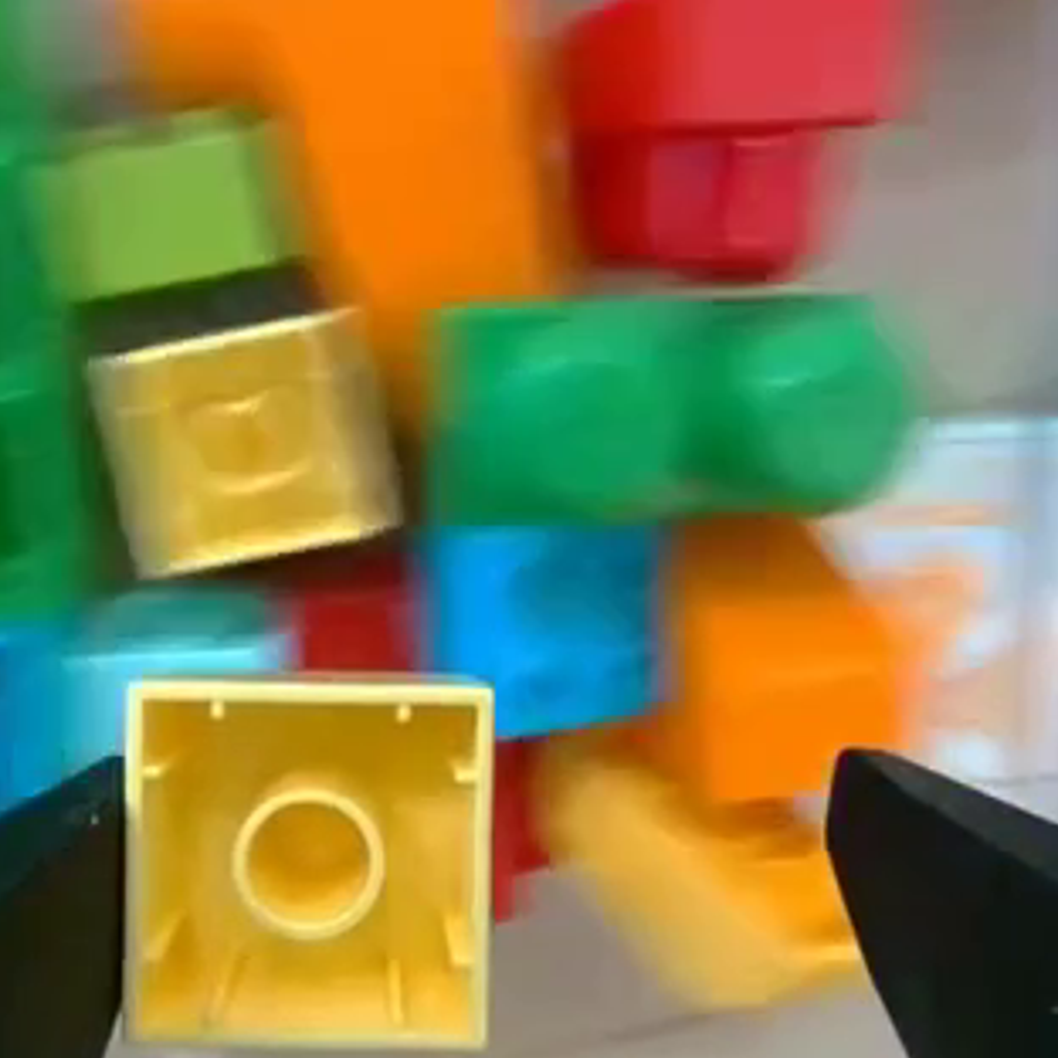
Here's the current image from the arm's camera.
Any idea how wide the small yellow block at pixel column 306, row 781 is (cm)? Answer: ~3.3 centimetres
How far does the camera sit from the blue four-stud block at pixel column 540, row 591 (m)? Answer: ~0.155 metres
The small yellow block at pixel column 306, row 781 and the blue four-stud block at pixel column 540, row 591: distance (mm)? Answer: ~62 millimetres
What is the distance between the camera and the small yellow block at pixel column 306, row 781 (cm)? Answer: ~10.3 centimetres
